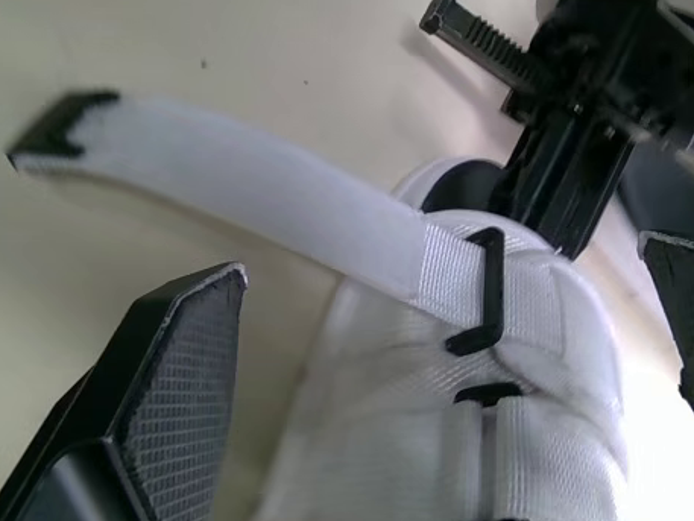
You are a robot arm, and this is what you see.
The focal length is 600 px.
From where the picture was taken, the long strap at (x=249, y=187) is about 11.9 cm away.
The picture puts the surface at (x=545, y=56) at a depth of 17.7 cm.
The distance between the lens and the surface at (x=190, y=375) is 8.0 cm.
